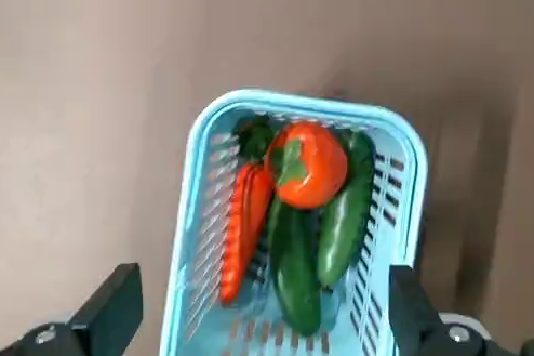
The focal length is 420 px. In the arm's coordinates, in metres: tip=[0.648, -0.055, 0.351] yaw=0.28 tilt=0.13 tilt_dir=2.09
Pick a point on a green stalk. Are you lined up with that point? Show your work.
Green stalk: pixel (290, 162)
Going straight down, the gripper lands at: (292, 179)
Gap right in the picture ≈ -0.002 m
Gap up in the picture ≈ 0.016 m
Picture right, in the arm's axes = (cos(yaw), sin(yaw)) = (cos(0.28), sin(0.28)) = (0.961, 0.276)
Picture up, in the arm's axes = (-sin(yaw), cos(yaw)) = (-0.276, 0.961)
Move = gap right × picture right + gap up × picture up = -0.002 × (0.961, 0.276) + 0.016 × (-0.276, 0.961) = (-0.006, 0.015) m
New position = tip + move = (0.648, -0.055) + (-0.006, 0.015) = (0.642, -0.040) m
Length of the move = √((-0.006)² + 0.015²) = 0.016 m
Lined up (within 0.02 m)? 0.016 < 0.02, so yes
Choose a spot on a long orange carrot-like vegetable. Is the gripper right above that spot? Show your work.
Long orange carrot-like vegetable: pixel (241, 228)
Going straight down, the gripper lands at: (292, 179)
Gap right in the picture ≈ -0.058 m
Gap up in the picture ≈ -0.060 m
Picture right, in the arm's axes = (cos(yaw), sin(yaw)) = (cos(0.28), sin(0.28)) = (0.961, 0.276)
Picture up, in the arm's axes = (-sin(yaw), cos(yaw)) = (-0.276, 0.961)
Move = gap right × picture right + gap up × picture up = -0.058 × (0.961, 0.276) + (-0.060) × (-0.276, 0.961) = (-0.039, -0.074) m
New position = tip + move = (0.648, -0.055) + (-0.039, -0.074) = (0.609, -0.129) m
Length of the move = √((-0.039)² + (-0.074)²) = 0.084 m
Lined up (within 0.02 m)? 0.084 ≥ 0.02, so no
